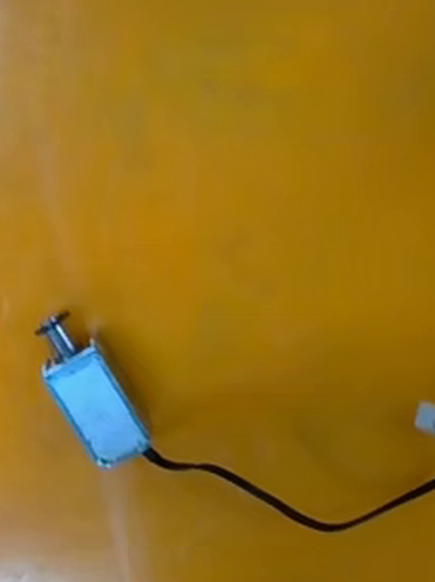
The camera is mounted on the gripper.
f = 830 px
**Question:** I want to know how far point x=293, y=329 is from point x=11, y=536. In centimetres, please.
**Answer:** 6.9 cm

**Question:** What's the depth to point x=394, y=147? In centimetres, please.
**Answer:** 14.5 cm

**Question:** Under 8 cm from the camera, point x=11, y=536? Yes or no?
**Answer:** no

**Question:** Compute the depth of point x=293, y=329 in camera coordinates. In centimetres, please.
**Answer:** 15.4 cm

